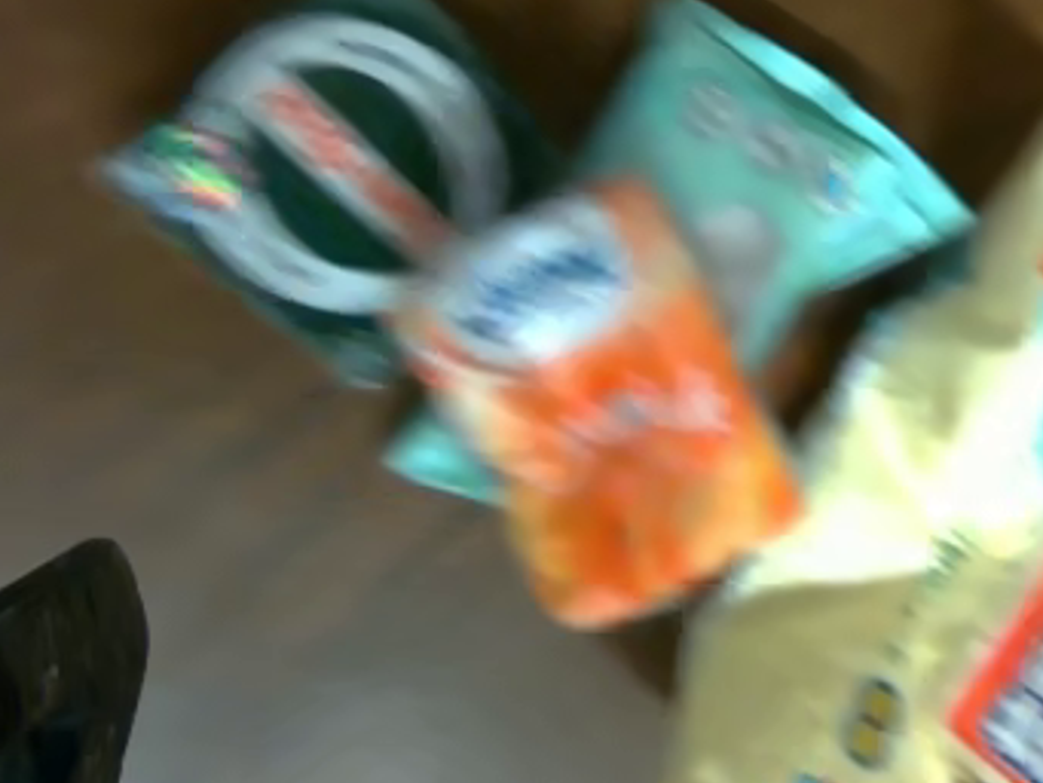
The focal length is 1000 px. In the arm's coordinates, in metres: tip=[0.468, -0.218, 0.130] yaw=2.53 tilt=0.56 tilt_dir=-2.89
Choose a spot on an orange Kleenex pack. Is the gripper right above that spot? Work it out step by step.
Orange Kleenex pack: at (561, 319)
Going straight down, the gripper lands at: (397, 401)
Offset right in the image: about 0.019 m
Offset up in the image: about 0.021 m
Image right, in the arm's axes = (cos(yaw), sin(yaw)) = (cos(2.53), sin(2.53)) = (-0.819, 0.574)
Image up, in the arm's axes = (-sin(yaw), cos(yaw)) = (-0.574, -0.819)
Move = offset right * image right + offset up * image up = 0.019 * (-0.819, 0.574) + 0.021 * (-0.574, -0.819) = (-0.028, -0.006) m
Goal = tip + move = (0.468, -0.218) + (-0.028, -0.006) = (0.440, -0.224) m
Distance to move = sqrt((-0.028)^2 + (-0.006)^2) = 0.029 m
Lined up (within 0.02 m)? 0.029 >= 0.02, so no
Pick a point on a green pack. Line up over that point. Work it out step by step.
Green pack: at (350, 148)
Going straight down, the gripper lands at: (397, 401)
Offset right in the image: about -0.013 m
Offset up in the image: about 0.052 m
Image right, in the arm's axes = (cos(yaw), sin(yaw)) = (cos(2.53), sin(2.53)) = (-0.819, 0.574)
Image up, in the arm's axes = (-sin(yaw), cos(yaw)) = (-0.574, -0.819)
Move = offset right * image right + offset up * image up = -0.013 * (-0.819, 0.574) + 0.052 * (-0.574, -0.819) = (-0.019, -0.050) m
Goal = tip + move = (0.468, -0.218) + (-0.019, -0.050) = (0.449, -0.268) m
Distance to move = sqrt((-0.019)^2 + (-0.050)^2) = 0.053 m
Lined up already (within 0.02 m)? 0.053 >= 0.02, so no
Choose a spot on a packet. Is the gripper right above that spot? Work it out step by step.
Packet: at (799, 191)
Going straight down, the gripper lands at: (397, 401)
Offset right in the image: about 0.081 m
Offset up in the image: about 0.046 m
Image right, in the arm's axes = (cos(yaw), sin(yaw)) = (cos(2.53), sin(2.53)) = (-0.819, 0.574)
Image up, in the arm's axes = (-sin(yaw), cos(yaw)) = (-0.574, -0.819)
Move = offset right * image right + offset up * image up = 0.081 * (-0.819, 0.574) + 0.046 * (-0.574, -0.819) = (-0.093, 0.009) m
Goal = tip + move = (0.468, -0.218) + (-0.093, 0.009) = (0.375, -0.209) m
Distance to move = sqrt((-0.093)^2 + 0.009^2) = 0.093 m
Lined up (within 0.02 m)? 0.093 >= 0.02, so no
